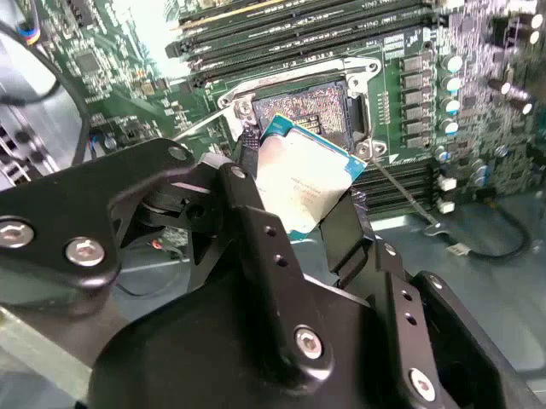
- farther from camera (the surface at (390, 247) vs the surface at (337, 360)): The surface at (390, 247).
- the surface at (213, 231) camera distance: 109 millimeters.
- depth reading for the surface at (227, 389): 55 millimeters.
